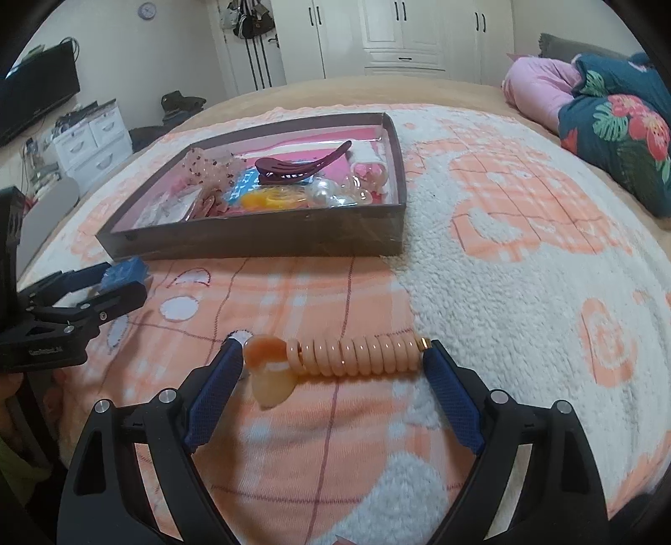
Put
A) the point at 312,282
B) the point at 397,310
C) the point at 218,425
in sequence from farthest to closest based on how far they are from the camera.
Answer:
the point at 312,282, the point at 397,310, the point at 218,425

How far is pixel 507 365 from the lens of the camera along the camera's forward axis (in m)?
0.096

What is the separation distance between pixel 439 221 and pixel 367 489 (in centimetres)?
17.1

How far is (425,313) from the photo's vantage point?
12.7 cm

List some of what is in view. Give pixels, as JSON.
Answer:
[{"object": "peach coil hair tie", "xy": [361, 352]}]

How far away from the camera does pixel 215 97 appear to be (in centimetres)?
235.1

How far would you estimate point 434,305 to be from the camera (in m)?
0.129

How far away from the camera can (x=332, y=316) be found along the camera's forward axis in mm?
136

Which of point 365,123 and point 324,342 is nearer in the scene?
point 324,342

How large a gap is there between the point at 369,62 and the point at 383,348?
270.7cm

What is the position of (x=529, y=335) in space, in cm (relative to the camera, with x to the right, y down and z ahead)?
(10.1, 3.1, 10.2)

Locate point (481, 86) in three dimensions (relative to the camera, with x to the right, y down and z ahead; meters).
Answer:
(0.866, -1.104, 1.012)

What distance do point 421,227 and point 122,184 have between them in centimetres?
59.3

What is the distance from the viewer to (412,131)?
317 millimetres

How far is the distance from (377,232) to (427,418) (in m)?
0.105

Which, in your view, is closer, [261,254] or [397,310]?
[397,310]

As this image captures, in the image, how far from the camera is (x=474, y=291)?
12.8cm

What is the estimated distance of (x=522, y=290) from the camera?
0.399ft
